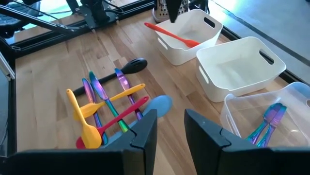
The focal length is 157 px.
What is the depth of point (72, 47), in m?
0.605
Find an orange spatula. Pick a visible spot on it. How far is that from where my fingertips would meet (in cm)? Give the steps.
Where the fingertips would meet: pixel (172, 114), depth ≈ 10.9 cm
Orange spatula: pixel (170, 33), depth ≈ 50.0 cm
Forward = object depth - fingertip depth = 50.0 - 10.9 = 39.1 cm
Right of the fingertips ≈ 3.1 cm
Down from the fingertips ≈ -18.9 cm
Total distance = √(forward² + right² + down²) = √(39.1² + 3.1² + (-18.9)²) = 43.5 cm
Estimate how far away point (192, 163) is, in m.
0.347
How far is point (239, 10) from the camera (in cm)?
223.2
